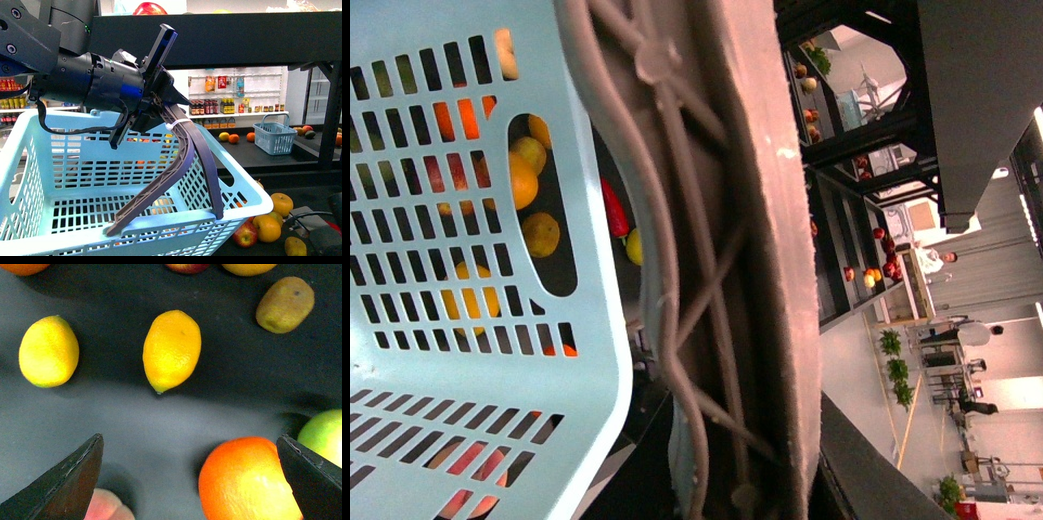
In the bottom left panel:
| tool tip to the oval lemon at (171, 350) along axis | 0.123 m |
